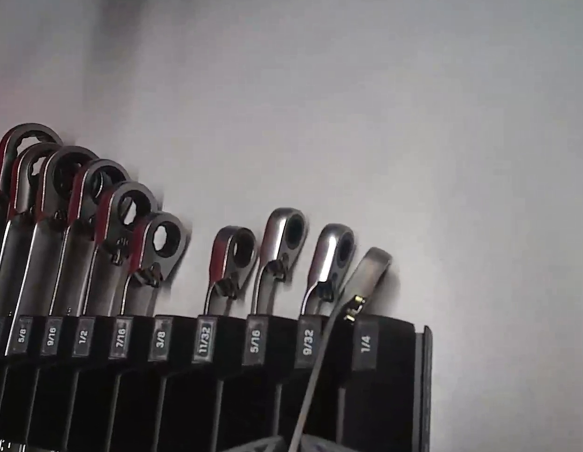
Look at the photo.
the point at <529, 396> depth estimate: 131 mm.
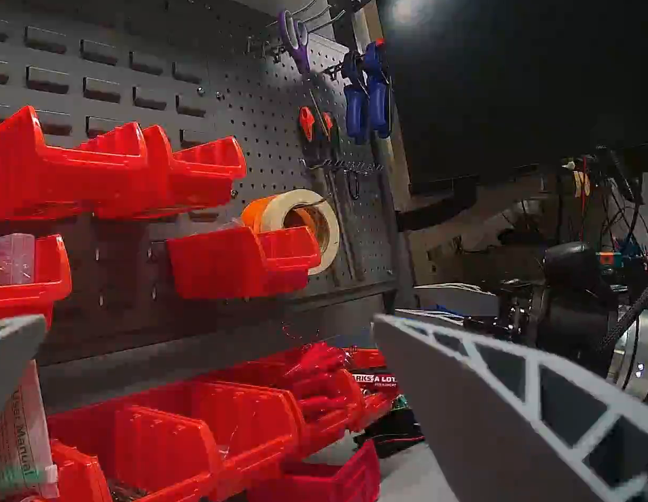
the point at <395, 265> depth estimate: 1097 mm.
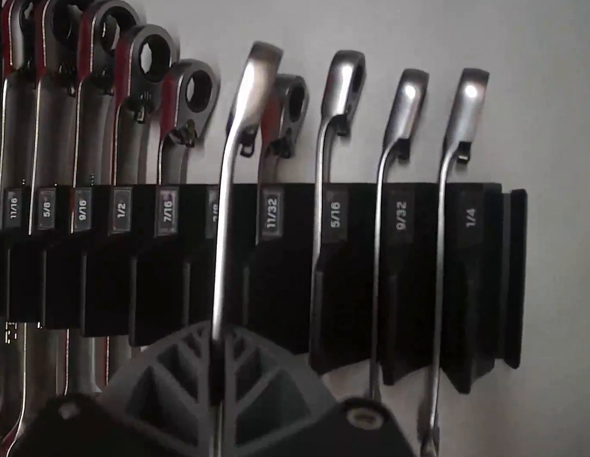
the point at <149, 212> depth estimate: 143 mm.
